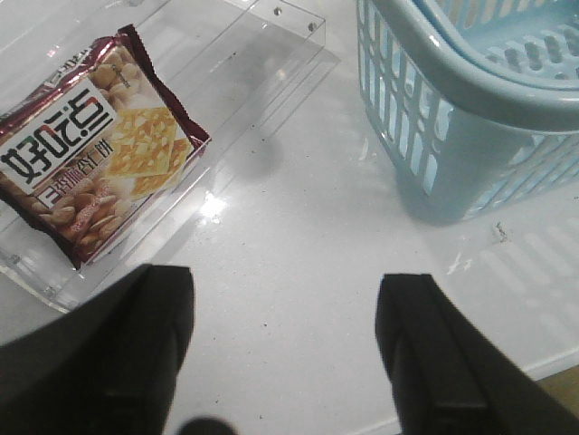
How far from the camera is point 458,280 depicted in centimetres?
33.6

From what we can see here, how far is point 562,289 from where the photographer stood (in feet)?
1.072

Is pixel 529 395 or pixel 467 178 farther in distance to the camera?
pixel 467 178

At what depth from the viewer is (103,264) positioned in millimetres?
361

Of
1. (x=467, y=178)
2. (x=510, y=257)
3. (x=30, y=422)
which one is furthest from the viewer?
(x=510, y=257)

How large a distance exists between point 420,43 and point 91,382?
0.193 metres

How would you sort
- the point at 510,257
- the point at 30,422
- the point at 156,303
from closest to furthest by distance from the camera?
1. the point at 30,422
2. the point at 156,303
3. the point at 510,257

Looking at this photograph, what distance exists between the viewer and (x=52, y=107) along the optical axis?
0.284 m

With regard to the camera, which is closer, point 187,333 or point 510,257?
point 187,333

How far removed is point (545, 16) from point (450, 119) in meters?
0.279

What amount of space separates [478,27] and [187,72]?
291 millimetres

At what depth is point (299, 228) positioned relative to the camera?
1.201 feet

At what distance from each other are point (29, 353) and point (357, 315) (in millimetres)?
278

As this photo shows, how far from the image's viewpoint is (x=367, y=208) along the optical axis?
371mm

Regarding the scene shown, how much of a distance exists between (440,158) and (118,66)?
0.226m

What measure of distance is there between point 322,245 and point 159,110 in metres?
0.166

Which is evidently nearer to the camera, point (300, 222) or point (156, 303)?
point (156, 303)

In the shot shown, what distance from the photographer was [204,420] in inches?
11.84

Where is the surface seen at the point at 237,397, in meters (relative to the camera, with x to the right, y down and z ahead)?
(-0.036, 0.137, 0.306)

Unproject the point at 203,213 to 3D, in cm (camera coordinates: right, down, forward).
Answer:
(-7.5, 1.4, 37.9)

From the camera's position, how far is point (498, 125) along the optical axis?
198 mm

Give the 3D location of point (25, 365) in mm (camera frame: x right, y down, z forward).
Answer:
(-41, 26, 70)

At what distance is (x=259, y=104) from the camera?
43.6 centimetres
